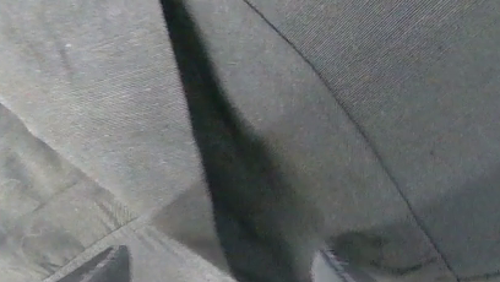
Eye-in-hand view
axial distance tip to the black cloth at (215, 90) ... 0.040 m
